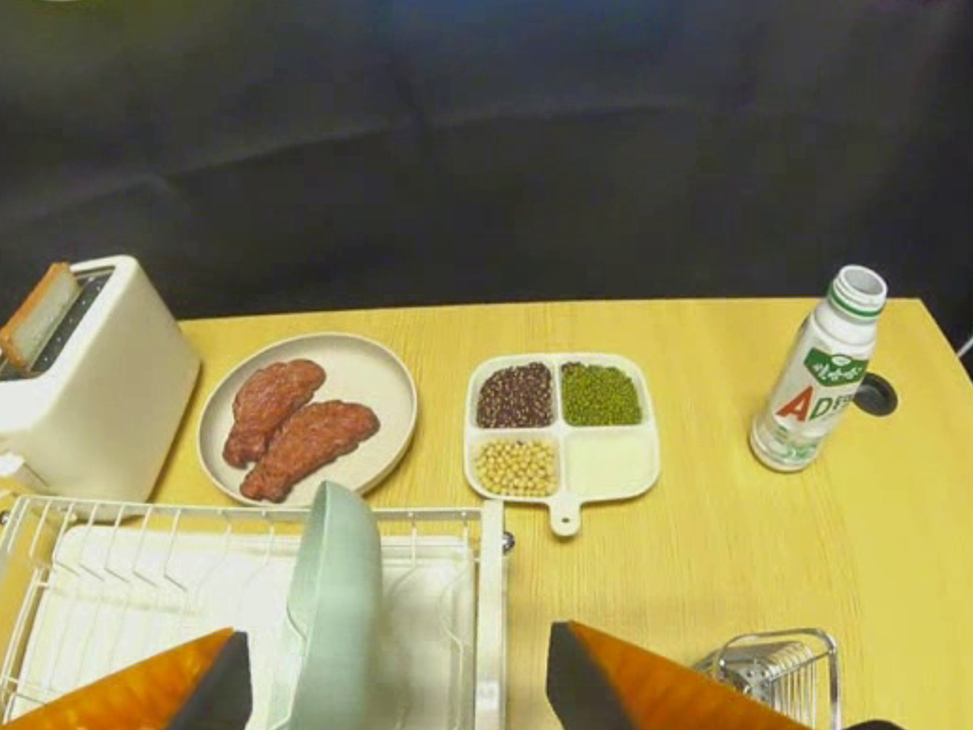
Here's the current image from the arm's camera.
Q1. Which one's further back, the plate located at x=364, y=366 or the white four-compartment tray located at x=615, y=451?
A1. plate

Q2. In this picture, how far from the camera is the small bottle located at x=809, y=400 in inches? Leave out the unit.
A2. 14.6

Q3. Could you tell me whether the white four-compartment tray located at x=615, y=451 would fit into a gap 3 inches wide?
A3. nope

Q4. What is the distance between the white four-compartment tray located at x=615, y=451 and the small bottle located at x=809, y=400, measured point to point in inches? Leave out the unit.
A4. 6.3

